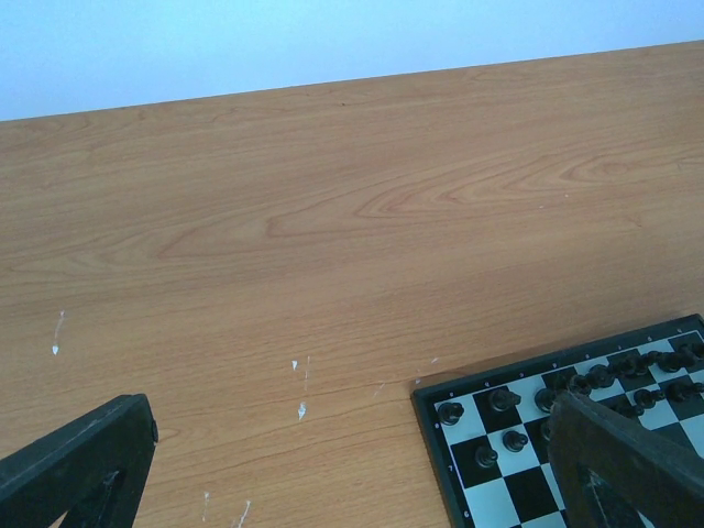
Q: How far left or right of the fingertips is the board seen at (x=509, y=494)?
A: right 11.9 cm
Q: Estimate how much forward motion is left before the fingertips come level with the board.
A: 14.5 cm
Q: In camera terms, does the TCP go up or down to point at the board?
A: down
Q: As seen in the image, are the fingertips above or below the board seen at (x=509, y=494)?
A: above
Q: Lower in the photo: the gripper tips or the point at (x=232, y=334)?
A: the gripper tips
